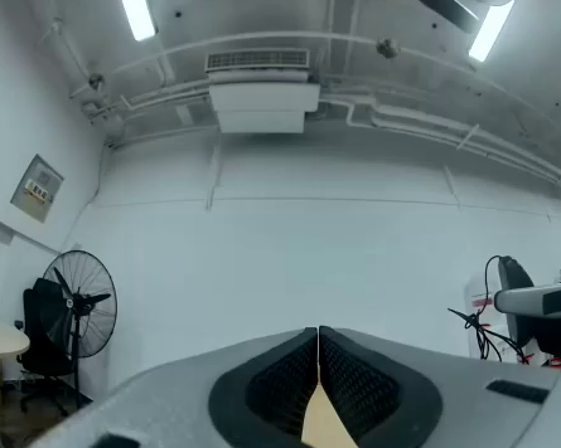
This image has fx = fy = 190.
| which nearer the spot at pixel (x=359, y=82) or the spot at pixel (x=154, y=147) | The spot at pixel (x=359, y=82) |
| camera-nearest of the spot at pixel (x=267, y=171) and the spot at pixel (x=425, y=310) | The spot at pixel (x=425, y=310) |
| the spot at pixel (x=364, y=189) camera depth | 1.7 m |
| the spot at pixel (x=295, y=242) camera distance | 1.5 m |
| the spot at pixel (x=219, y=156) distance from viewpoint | 2.0 m |
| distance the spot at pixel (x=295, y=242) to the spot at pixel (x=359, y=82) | 1.7 m |
